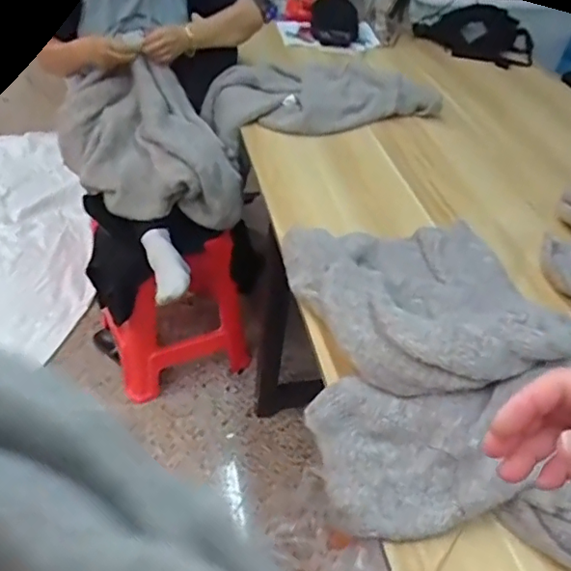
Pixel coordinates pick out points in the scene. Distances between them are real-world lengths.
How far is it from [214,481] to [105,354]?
50.1 centimetres

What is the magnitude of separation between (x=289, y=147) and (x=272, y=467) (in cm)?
80.1

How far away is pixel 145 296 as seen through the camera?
1370 millimetres

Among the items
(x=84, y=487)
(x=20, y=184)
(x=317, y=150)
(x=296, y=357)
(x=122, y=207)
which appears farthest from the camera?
(x=20, y=184)

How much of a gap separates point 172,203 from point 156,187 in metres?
0.047

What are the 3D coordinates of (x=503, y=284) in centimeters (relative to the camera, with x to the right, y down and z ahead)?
(35.5, -0.2, 92.5)

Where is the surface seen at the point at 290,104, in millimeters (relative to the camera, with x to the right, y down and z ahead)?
(12, -400, 1251)

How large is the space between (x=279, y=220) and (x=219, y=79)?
0.503 metres

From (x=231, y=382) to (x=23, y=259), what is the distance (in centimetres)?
82.0

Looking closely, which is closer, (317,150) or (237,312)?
(317,150)

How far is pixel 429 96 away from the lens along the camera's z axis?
4.214ft

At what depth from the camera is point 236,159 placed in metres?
1.290

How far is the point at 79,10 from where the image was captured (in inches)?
54.79

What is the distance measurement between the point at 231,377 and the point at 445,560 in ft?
3.461

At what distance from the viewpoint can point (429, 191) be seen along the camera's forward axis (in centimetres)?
111.8

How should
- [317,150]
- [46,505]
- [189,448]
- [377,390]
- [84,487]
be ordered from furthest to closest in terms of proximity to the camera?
[189,448] > [317,150] > [377,390] > [84,487] > [46,505]

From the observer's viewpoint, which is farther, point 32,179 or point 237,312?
point 32,179

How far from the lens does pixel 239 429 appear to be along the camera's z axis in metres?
1.537

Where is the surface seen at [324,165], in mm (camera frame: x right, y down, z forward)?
(78, -240, 1131)

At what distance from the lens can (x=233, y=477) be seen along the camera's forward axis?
4.671 ft

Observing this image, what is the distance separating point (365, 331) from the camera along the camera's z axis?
2.491ft

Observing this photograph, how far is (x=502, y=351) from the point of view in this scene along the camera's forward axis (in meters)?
0.660

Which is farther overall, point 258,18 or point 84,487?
point 258,18
